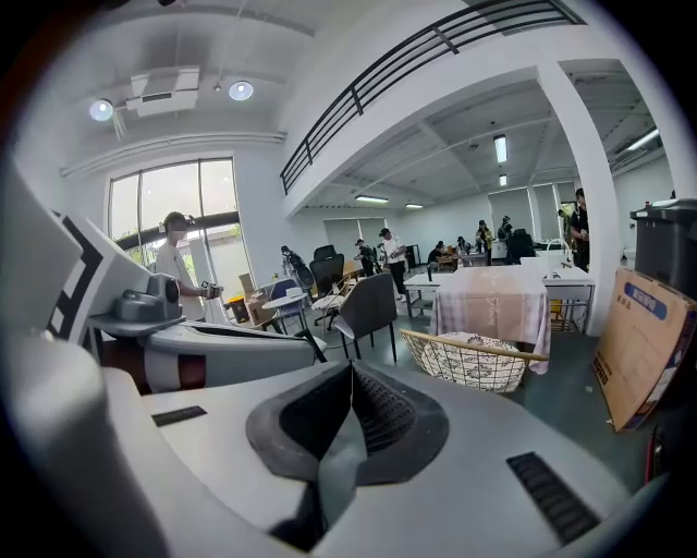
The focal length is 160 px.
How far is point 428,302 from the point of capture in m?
2.07

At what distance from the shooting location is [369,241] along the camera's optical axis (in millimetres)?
5719

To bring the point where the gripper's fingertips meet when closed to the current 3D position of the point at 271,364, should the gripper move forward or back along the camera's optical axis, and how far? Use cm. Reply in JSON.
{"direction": "back", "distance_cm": 2.8}

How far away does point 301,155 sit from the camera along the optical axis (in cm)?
304.7

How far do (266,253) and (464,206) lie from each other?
605.0cm

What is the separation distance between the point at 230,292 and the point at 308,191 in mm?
3016

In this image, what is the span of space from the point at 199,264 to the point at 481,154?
6650 mm

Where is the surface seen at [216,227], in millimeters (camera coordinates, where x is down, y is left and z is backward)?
(-1280, 3333, -3278)

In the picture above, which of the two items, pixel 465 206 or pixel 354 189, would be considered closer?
pixel 354 189

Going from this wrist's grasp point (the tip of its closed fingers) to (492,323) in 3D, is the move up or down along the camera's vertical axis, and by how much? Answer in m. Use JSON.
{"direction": "down", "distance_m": 0.186}

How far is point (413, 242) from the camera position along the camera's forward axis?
6008mm

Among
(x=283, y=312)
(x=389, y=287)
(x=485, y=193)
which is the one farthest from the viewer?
(x=485, y=193)

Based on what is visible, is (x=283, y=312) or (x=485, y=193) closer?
(x=283, y=312)

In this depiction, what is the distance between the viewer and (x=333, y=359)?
1.63 meters

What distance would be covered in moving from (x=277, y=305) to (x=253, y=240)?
2823 mm

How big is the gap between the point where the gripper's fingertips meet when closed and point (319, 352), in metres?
0.92

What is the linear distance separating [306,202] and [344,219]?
1948 mm

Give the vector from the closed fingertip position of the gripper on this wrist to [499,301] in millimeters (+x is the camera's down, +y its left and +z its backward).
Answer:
(61, -766, -567)

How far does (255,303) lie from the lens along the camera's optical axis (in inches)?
119.37

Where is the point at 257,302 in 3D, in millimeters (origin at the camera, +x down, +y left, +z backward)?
(472, 1904, -3051)

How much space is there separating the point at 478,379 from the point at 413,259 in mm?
5932

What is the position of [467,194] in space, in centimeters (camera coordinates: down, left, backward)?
(-272.4, -373.6, -429.8)

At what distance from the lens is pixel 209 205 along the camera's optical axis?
3.13 metres

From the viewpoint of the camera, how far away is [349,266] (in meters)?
4.82

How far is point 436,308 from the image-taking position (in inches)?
37.96

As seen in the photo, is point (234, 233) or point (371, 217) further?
point (371, 217)

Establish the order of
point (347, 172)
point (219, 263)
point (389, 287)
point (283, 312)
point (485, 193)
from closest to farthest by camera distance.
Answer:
point (389, 287) → point (283, 312) → point (347, 172) → point (219, 263) → point (485, 193)
